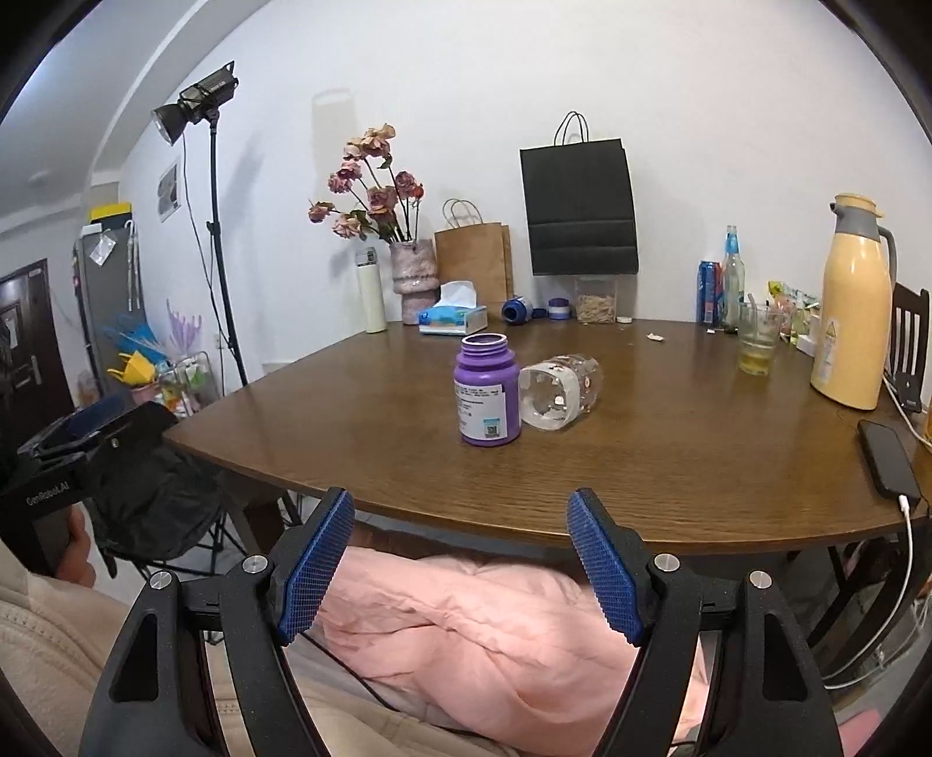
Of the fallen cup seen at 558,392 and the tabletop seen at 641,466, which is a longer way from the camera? fallen cup
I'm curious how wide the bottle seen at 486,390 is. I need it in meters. 0.060
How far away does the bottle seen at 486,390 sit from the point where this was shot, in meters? 0.320
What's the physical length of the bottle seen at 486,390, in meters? 0.111
